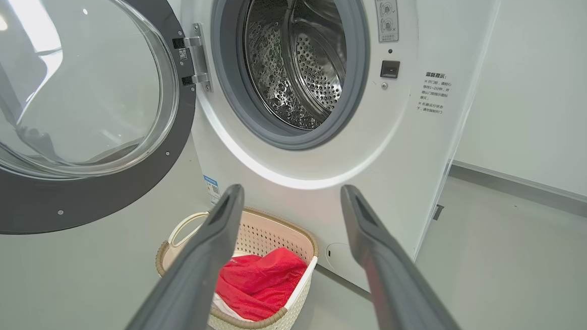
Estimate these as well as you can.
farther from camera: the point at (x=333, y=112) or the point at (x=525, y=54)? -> the point at (x=525, y=54)
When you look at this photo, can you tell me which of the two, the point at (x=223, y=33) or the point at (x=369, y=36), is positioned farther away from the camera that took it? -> the point at (x=223, y=33)
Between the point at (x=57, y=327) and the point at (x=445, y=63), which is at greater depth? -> the point at (x=57, y=327)
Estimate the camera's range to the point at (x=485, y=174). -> 0.845 meters
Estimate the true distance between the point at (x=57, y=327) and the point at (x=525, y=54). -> 1.174 meters
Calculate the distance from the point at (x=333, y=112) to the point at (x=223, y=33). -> 0.256 meters
